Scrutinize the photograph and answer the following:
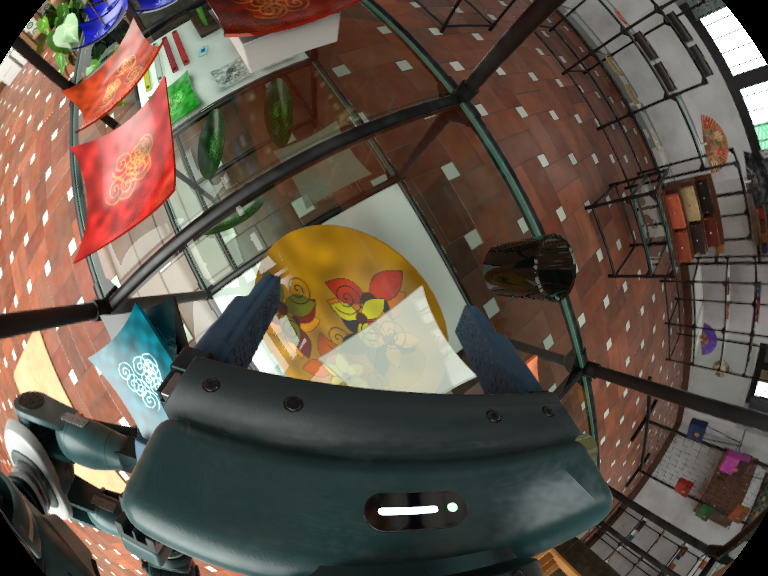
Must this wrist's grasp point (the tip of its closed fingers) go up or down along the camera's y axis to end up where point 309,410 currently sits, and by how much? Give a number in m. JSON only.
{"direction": "down", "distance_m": 0.017}

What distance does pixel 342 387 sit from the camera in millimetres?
62

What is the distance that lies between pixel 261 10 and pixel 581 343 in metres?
0.528

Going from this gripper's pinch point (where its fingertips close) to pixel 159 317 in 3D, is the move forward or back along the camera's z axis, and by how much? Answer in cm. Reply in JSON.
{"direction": "forward", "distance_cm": 1.9}

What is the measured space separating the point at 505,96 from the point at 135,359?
57.32 inches

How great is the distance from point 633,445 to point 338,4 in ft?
10.351

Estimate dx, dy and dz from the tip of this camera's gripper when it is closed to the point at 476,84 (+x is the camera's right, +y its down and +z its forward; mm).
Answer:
(99, -213, 50)

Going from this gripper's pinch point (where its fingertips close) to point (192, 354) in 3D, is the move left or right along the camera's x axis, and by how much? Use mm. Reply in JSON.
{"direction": "left", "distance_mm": 54}

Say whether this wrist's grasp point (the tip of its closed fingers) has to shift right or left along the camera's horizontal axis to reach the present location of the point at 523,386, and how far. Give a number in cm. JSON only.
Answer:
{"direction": "right", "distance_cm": 6.2}

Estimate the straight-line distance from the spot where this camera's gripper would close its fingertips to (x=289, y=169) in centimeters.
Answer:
14.3

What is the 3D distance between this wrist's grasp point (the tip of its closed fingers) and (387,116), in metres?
0.186

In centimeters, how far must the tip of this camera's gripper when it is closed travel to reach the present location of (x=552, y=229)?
114.8

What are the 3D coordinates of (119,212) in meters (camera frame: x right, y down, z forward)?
(-0.252, -0.072, 0.159)

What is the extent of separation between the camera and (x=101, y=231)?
147mm

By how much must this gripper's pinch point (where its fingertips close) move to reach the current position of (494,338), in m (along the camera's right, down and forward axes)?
(0.061, 0.015, -0.029)

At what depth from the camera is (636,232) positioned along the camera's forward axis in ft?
3.896

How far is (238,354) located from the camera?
0.288 ft

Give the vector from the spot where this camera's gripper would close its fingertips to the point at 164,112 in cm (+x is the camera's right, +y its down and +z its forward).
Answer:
(-20.2, -17.7, 0.0)

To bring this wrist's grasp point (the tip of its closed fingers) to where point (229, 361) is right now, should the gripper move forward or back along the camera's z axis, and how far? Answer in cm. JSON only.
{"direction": "back", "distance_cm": 7.3}

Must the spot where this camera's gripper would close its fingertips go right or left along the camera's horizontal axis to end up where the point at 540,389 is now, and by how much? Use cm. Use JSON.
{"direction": "right", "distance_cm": 7.1}
